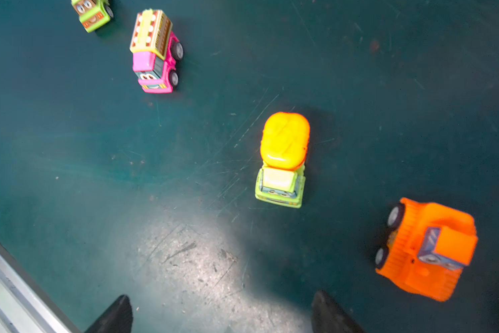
**If the orange vehicle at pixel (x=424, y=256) stays put and the orange dome is nudged sideways toward it, is the orange dome nudged right or left?**
right

**Would the orange vehicle be in the half of this photo touching the neighbouring image if the neighbour went on the right?**
yes

